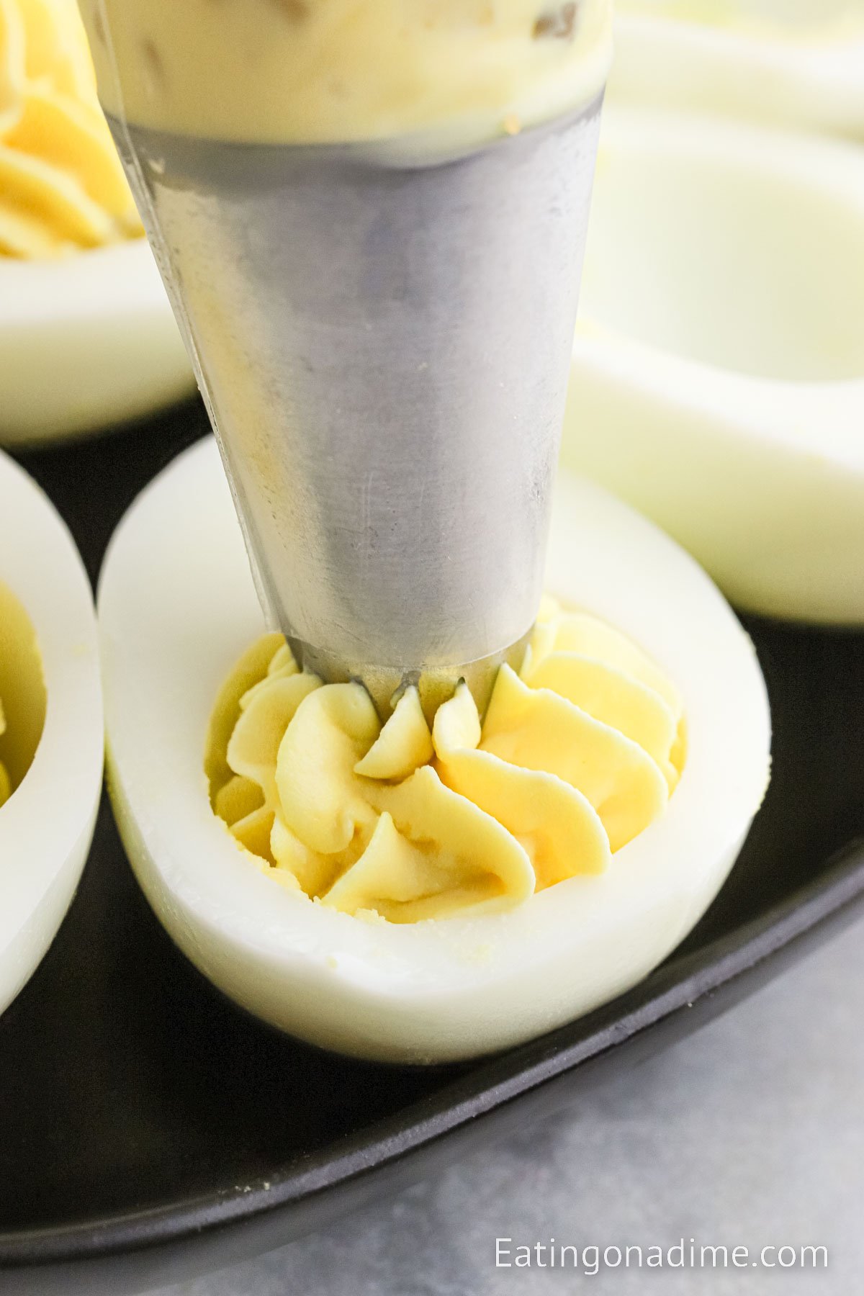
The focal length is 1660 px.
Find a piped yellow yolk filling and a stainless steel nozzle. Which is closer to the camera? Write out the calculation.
Piped yellow yolk filling: pixel (446, 777), depth: about 12.0 cm
Stainless steel nozzle: pixel (381, 380), depth: about 9.5 cm
Comparison: 9.5 < 12.0
Closer: stainless steel nozzle
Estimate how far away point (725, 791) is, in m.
0.124
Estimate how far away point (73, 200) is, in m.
0.159
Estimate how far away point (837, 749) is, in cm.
15.2
